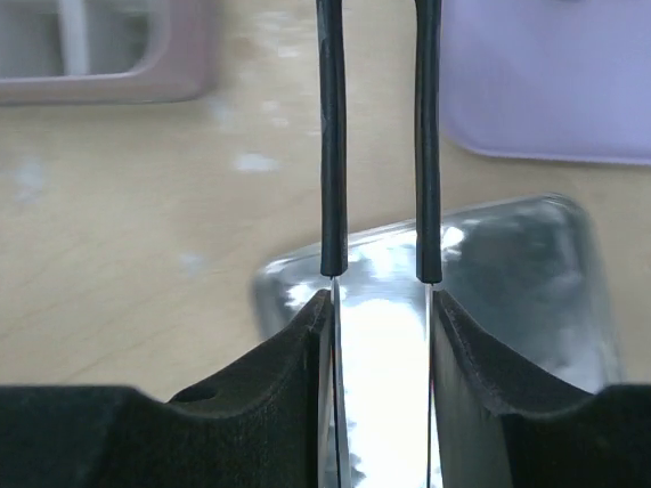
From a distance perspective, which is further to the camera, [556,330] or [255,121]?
[255,121]

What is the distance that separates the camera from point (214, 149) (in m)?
0.289

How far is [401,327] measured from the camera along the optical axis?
274 millimetres

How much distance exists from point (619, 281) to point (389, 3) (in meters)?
0.195

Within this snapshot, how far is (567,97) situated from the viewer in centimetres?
24.5

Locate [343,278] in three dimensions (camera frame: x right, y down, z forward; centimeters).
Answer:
(1.1, 1.9, 27.7)

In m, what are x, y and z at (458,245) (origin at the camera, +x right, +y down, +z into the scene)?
(0.072, 0.001, 0.262)

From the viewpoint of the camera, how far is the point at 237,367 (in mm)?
91

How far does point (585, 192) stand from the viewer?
251 mm

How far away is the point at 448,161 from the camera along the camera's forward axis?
0.264 metres

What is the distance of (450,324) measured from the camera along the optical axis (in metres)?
0.107

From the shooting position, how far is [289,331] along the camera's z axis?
0.109m

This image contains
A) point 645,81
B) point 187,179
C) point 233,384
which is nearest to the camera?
point 233,384

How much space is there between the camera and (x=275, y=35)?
10.83 inches

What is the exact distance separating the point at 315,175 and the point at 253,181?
0.116 feet

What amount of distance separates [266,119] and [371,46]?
0.228 feet

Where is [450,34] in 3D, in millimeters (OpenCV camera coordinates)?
(66, -110, 254)

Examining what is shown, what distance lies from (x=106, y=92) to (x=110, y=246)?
89 millimetres

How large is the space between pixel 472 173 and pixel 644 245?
0.333 feet

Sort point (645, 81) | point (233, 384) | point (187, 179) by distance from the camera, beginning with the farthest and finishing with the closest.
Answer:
point (187, 179)
point (645, 81)
point (233, 384)

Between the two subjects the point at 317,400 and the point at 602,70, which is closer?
the point at 317,400

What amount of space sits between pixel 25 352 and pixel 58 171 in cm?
11.5

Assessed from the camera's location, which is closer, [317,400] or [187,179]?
[317,400]
